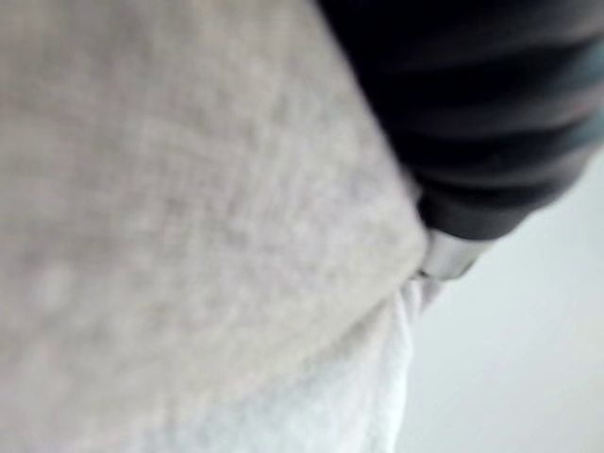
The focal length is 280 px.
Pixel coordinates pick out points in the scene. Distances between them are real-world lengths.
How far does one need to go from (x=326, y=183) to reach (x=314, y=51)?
23mm

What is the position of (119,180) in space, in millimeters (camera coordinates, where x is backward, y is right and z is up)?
(-39, -26, 8)

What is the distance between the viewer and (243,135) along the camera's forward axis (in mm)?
61

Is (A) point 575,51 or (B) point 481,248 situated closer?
(A) point 575,51

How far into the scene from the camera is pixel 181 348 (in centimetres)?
9.3

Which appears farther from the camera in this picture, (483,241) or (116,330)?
(483,241)

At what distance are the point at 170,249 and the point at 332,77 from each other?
0.213 feet

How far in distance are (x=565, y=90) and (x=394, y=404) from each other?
0.095m

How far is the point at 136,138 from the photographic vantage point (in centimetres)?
5.3

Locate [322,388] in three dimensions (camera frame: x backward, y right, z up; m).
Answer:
(-0.074, 0.004, -0.040)

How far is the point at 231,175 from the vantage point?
0.050 metres

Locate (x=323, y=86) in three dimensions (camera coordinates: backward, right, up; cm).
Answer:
(-5.2, 0.3, 2.7)

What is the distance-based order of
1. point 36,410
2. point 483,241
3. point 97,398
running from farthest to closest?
point 483,241 > point 97,398 > point 36,410

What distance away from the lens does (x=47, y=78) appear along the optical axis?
46 mm

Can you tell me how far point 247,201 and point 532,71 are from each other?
7.8 cm

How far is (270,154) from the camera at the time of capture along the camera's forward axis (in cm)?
5.4

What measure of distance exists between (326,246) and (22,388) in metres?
0.052

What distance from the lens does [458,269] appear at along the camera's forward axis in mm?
90

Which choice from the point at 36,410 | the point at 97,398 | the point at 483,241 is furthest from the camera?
the point at 483,241

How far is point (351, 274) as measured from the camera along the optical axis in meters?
0.072

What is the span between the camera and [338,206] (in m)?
0.062

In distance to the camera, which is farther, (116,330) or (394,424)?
(394,424)
